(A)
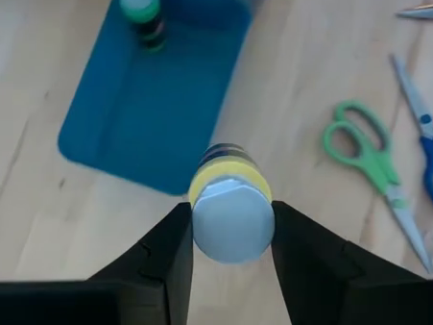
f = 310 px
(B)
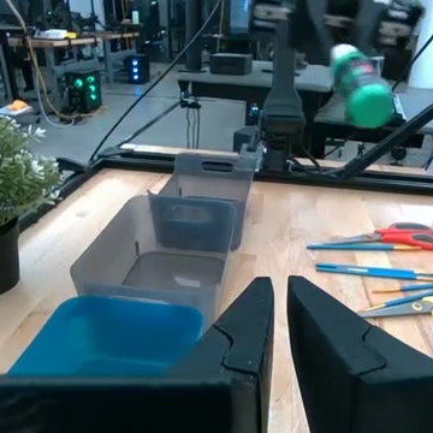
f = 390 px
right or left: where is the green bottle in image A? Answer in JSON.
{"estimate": "left"}

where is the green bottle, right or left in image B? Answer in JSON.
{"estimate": "right"}

